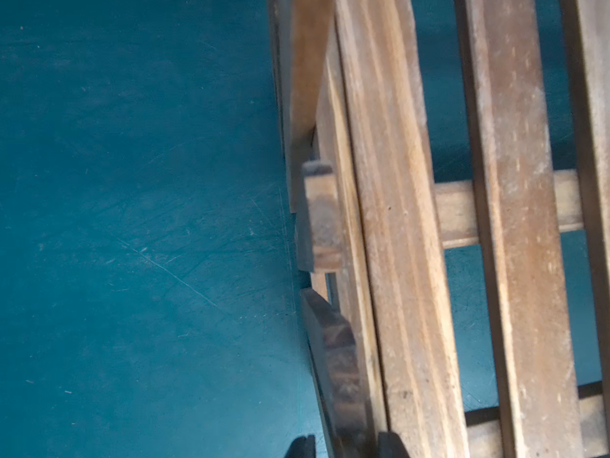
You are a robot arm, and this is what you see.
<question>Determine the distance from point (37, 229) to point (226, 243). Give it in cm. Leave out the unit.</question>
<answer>11.4</answer>
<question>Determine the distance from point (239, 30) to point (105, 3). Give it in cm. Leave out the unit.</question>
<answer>8.4</answer>
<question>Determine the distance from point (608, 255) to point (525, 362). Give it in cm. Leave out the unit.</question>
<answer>4.1</answer>
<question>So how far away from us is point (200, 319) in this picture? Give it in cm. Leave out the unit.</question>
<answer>23.2</answer>
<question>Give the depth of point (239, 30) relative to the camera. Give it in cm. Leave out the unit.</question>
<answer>24.3</answer>
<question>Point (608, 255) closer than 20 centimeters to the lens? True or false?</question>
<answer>true</answer>
